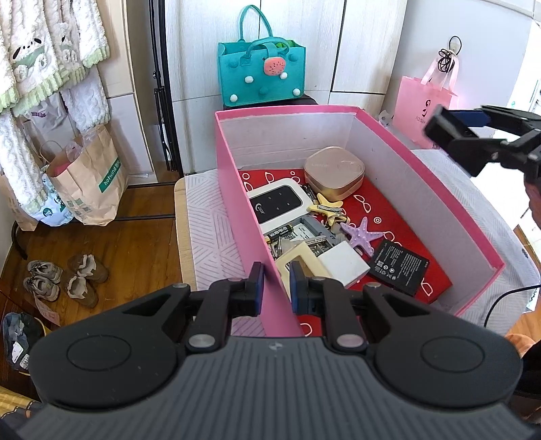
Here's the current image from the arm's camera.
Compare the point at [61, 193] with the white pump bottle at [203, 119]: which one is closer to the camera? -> No white pump bottle visible
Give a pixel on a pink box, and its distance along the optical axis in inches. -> [473, 237], 7.6 inches
